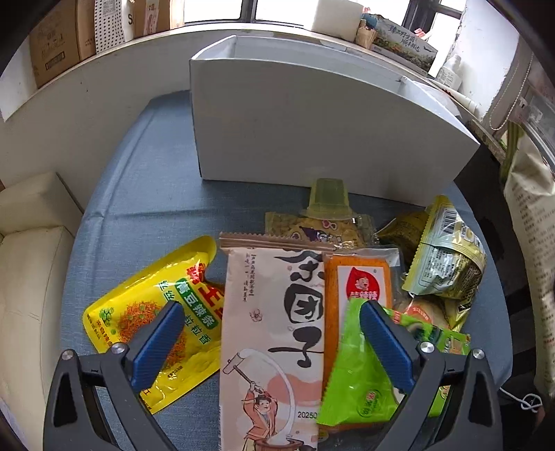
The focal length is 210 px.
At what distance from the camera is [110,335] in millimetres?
102

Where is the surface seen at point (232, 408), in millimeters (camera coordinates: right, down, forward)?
(-23, 92, 89)

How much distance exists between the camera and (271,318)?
0.355 ft

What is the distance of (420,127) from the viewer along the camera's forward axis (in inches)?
5.22

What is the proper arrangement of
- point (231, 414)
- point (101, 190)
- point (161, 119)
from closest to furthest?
point (231, 414), point (101, 190), point (161, 119)

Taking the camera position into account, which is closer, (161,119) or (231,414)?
(231,414)

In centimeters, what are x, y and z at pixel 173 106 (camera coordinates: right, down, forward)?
(-16.8, -22.5, 27.7)

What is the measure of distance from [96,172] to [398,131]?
25.99 inches

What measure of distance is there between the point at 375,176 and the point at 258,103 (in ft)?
0.44

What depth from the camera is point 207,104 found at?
0.419ft

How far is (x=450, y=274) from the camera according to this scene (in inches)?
4.99

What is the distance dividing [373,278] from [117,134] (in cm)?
54.8

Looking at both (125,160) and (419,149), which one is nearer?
(419,149)

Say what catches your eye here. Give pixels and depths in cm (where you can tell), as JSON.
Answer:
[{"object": "long pink-and-white packet", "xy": [271, 340], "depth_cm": 10.4}, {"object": "green packet", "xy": [357, 368], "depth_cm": 9.0}, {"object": "yellow pouch", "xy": [154, 310]}]

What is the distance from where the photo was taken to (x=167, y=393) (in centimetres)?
10.3

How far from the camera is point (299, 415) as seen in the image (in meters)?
0.09

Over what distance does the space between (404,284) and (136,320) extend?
0.20m

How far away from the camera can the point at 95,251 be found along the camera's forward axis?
14.3 centimetres
